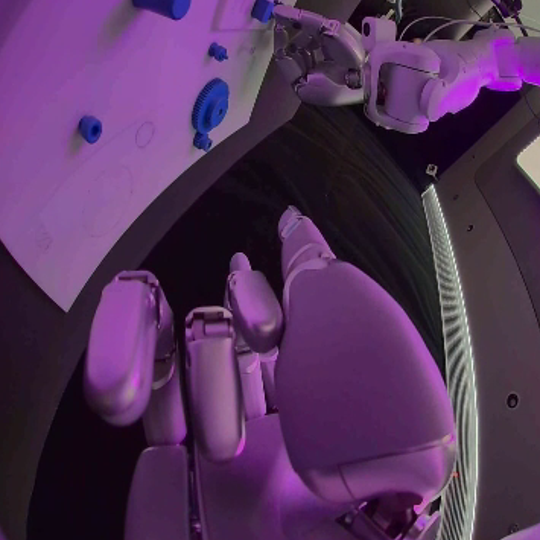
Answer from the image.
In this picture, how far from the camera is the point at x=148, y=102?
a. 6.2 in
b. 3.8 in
a.
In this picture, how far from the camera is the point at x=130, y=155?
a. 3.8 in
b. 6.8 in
b.
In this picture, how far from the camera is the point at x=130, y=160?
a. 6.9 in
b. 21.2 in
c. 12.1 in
a.
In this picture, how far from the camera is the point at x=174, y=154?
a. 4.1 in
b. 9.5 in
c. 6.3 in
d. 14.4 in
b.
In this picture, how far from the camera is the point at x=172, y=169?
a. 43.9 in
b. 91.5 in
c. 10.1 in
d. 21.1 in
c.
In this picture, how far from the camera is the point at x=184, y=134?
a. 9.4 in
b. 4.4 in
a.
